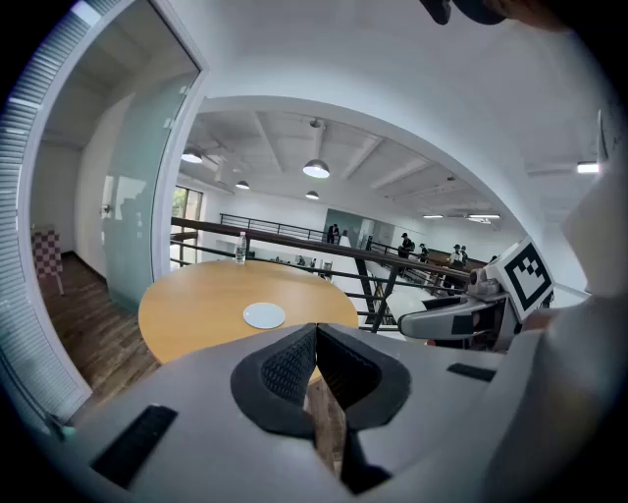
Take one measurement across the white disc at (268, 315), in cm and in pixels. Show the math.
Actual size ≈ 15.0 cm
Endpoints: (243, 315), (285, 315)
Size in the image = 285 − 243 = 42 px
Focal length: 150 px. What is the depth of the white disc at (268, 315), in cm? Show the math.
Depth = focal length × actual size / size in the image = 150 × 15.0 / 42 = 53.6 cm
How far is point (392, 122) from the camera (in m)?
1.00
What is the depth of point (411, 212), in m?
6.63
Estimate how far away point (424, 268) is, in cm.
125.0
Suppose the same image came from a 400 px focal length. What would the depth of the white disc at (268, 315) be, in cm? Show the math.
Depth = focal length × actual size / size in the image = 400 × 15.0 / 42 = 142.9 cm
